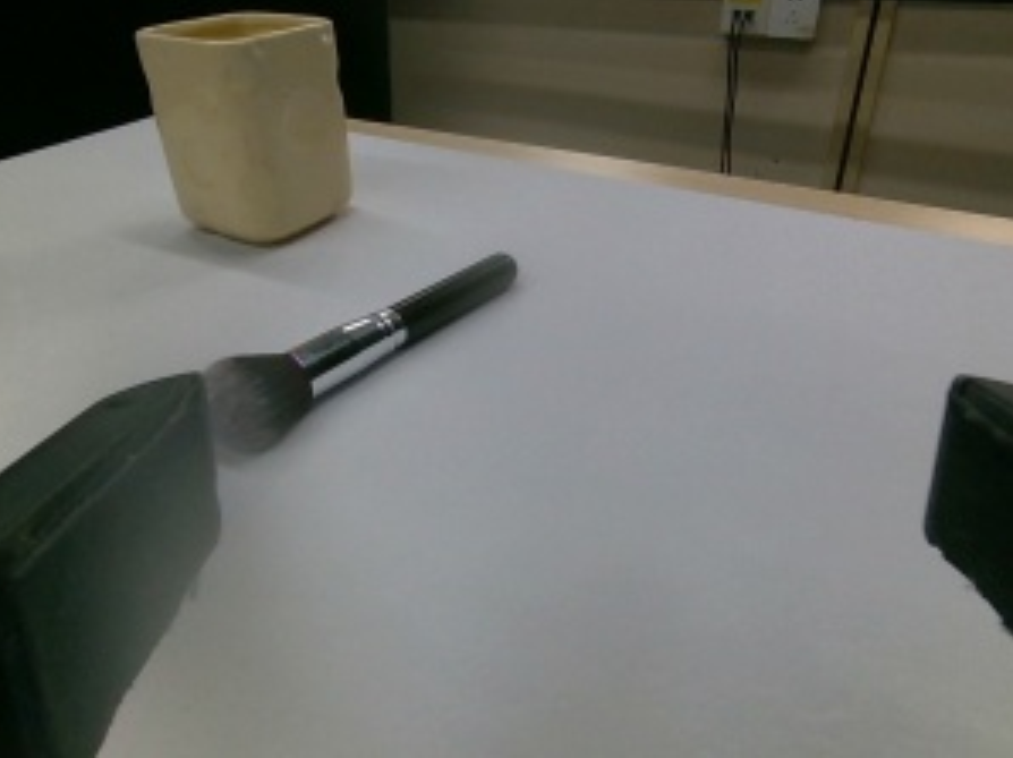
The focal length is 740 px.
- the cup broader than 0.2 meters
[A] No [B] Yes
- A
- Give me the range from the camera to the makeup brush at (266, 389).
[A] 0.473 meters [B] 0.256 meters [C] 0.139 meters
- B
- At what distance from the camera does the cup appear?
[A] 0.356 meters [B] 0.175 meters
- A
